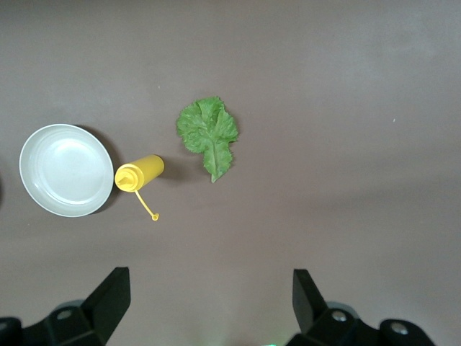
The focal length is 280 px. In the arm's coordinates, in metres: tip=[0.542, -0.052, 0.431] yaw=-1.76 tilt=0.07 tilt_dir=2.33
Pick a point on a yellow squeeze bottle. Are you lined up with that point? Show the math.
Yellow squeeze bottle: at (133, 174)
Spot straight below the gripper: (233, 167)
Error right in the picture ≈ -0.161 m
Error up in the picture ≈ 0.009 m (measured in the arm's xy plane; from this camera angle, the point appears below the landing spot)
Picture right, in the arm's axes = (cos(yaw), sin(yaw)) = (cos(-1.76), sin(-1.76)) = (-0.188, -0.982)
Picture up, in the arm's axes = (-sin(yaw), cos(yaw)) = (0.982, -0.188)
Move = error right × picture right + error up × picture up = -0.161 × (-0.188, -0.982) + 0.009 × (0.982, -0.188) = (0.039, 0.156) m
Target = tip + move = (0.542, -0.052) + (0.039, 0.156) = (0.581, 0.104) m
Distance to move = √(0.039² + 0.156²) = 0.161 m
Lined up (within 0.02 m)? 0.161 ≥ 0.02, so no
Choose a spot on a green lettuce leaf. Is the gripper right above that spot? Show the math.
Green lettuce leaf: at (207, 129)
Spot straight below the gripper: (233, 167)
Error right in the picture ≈ -0.052 m
Error up in the picture ≈ 0.080 m
Picture right, in the arm's axes = (cos(yaw), sin(yaw)) = (cos(-1.76), sin(-1.76)) = (-0.188, -0.982)
Picture up, in the arm's axes = (-sin(yaw), cos(yaw)) = (0.982, -0.188)
Move = error right × picture right + error up × picture up = -0.052 × (-0.188, -0.982) + 0.080 × (0.982, -0.188) = (0.088, 0.036) m
Target = tip + move = (0.542, -0.052) + (0.088, 0.036) = (0.630, -0.016) m
Distance to move = √(0.088² + 0.036²) = 0.095 m
Lined up (within 0.02 m)? 0.095 ≥ 0.02, so no
